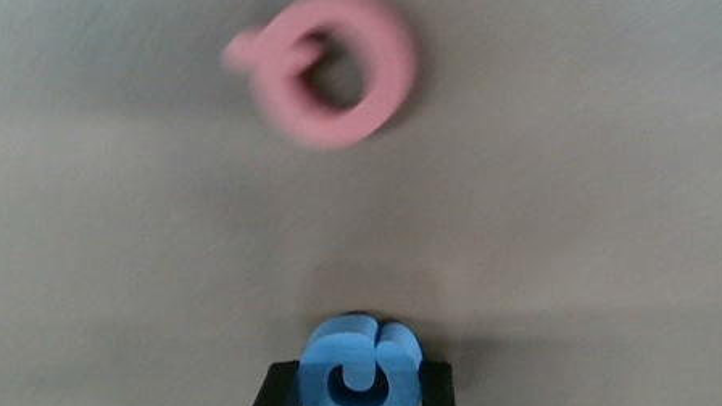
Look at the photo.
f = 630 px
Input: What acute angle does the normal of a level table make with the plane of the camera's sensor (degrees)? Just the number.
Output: 68
